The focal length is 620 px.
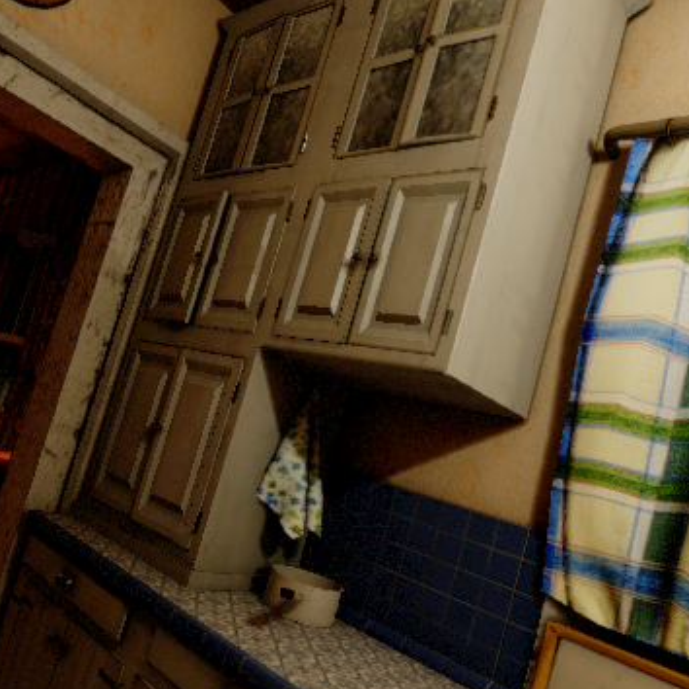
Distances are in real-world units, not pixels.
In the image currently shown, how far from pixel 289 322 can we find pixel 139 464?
739mm

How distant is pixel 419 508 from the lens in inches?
76.1

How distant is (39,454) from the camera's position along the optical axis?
2073mm

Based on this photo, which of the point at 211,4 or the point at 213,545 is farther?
the point at 211,4

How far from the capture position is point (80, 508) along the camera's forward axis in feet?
6.90

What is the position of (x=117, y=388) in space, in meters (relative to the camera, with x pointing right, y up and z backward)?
(-0.85, -0.17, -2.21)

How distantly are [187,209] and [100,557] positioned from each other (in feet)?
4.16

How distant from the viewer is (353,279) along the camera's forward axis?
1.71 metres

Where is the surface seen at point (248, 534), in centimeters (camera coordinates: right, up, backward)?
(-31, -59, -189)

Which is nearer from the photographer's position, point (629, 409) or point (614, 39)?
point (629, 409)

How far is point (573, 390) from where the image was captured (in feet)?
5.77

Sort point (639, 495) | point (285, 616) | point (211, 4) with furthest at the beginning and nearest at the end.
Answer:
1. point (211, 4)
2. point (285, 616)
3. point (639, 495)

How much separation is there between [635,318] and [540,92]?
61 cm

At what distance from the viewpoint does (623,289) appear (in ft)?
5.79

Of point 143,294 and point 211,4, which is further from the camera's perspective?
point 211,4

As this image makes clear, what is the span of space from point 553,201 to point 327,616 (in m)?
1.31

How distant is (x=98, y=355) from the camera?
222 centimetres

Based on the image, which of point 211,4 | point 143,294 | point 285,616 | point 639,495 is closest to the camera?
point 639,495

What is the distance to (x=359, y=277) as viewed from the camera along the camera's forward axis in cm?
170

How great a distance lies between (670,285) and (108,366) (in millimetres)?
1775

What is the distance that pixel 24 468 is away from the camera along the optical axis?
2.11 metres

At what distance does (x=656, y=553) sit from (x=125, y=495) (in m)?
1.51

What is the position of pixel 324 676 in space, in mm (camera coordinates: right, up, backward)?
(-54, -751, -1389)
